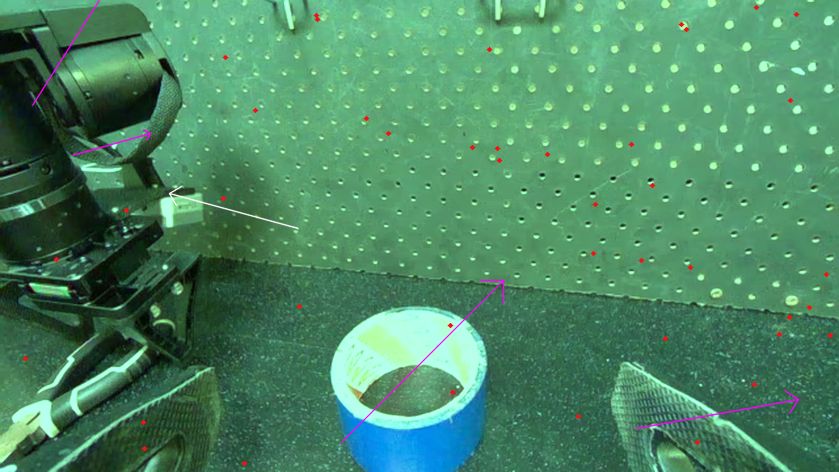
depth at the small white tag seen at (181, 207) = 33 centimetres.
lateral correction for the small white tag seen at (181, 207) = Left.
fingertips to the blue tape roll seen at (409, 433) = Left by 1 centimetre, down by 11 centimetres, forward by 7 centimetres.
